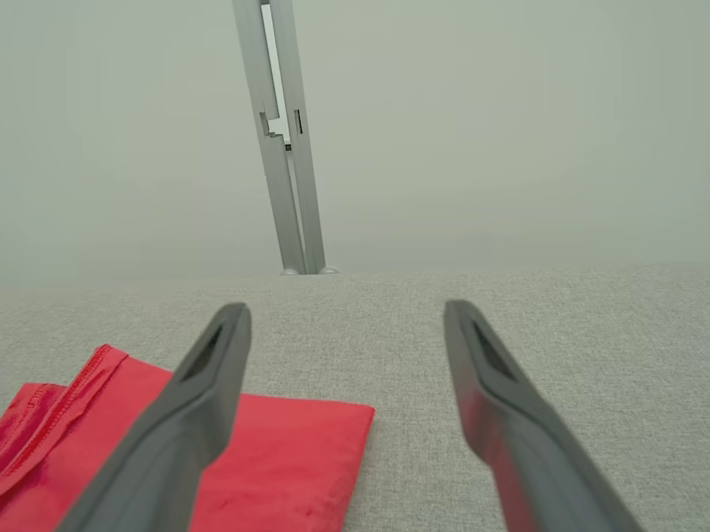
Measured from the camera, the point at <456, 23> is 669 mm away.
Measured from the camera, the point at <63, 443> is 262 mm away.
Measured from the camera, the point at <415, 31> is 679 mm away.
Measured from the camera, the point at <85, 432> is 267 mm away.
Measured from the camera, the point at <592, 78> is 683 mm away.
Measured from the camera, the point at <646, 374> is 330 mm away.
